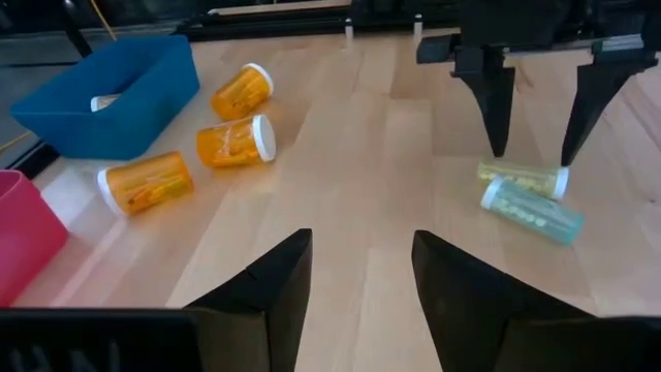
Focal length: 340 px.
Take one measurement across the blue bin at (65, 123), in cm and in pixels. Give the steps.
Real span ≈ 19.4 cm
Opposite edges: (52, 145), (191, 56)
Span in the image = sqrt((191 - 52)^2 + (145 - 56)^2) = 165 px
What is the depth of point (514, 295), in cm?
6.4
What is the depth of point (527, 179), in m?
0.274
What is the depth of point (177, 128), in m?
0.416
